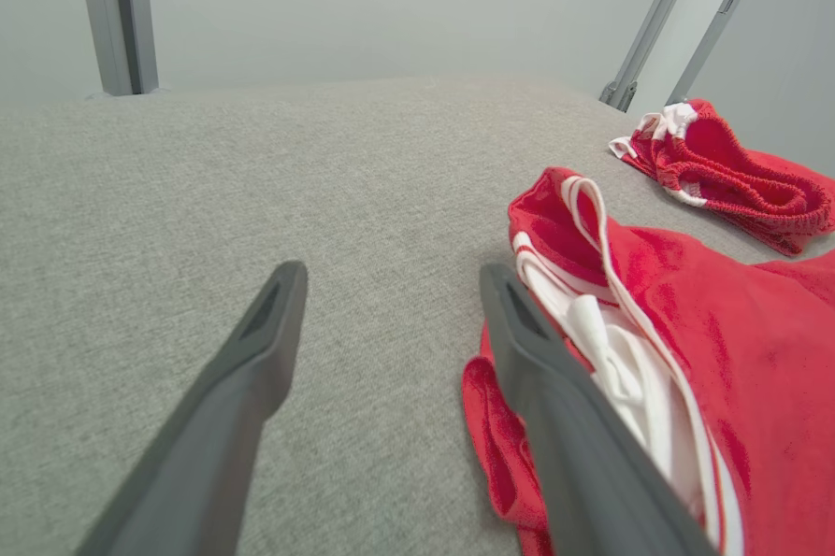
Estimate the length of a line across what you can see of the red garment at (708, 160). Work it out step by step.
Real size ≈ 14.5 cm
Edge pixels: (641, 119), (828, 235)
Size in the image = √((828 - 641)² + (235 - 119)²) = 220 px
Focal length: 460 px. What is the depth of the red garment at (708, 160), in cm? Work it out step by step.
Depth = focal length · real size / size in the image = 460 · 14.5 / 220 = 30.3 cm
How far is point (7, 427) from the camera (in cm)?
12.3
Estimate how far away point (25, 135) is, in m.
0.239
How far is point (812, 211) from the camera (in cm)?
29.3
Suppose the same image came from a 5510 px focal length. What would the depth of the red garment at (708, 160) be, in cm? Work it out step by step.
Depth = focal length · real size / size in the image = 5510 · 14.5 / 220 = 363.2 cm
